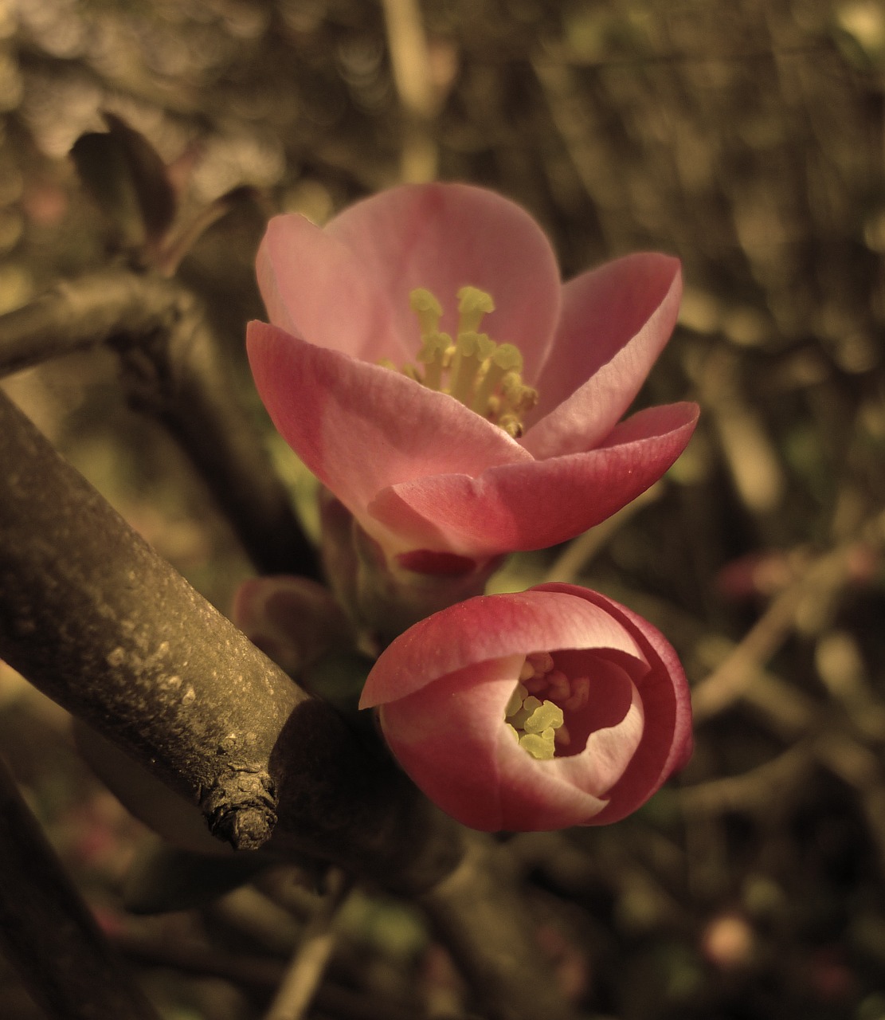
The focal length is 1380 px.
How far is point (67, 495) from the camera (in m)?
0.086
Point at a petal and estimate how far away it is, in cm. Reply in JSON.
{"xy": [536, 492], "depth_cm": 9.9}
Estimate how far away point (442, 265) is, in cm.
13.3
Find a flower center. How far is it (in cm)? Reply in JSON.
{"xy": [470, 361], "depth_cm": 12.8}
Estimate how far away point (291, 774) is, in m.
0.100
